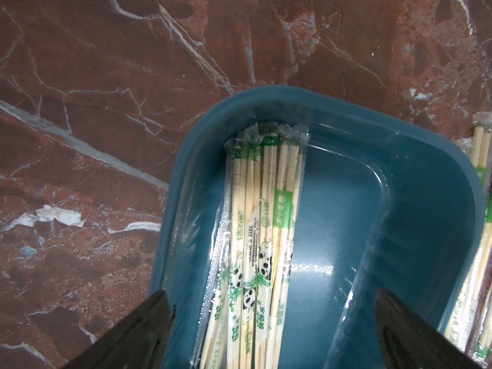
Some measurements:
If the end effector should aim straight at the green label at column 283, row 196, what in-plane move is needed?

0.9 centimeters to the right, 1.4 centimeters up

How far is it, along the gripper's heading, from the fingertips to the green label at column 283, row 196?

6.6 centimeters

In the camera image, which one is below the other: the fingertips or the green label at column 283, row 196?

the fingertips

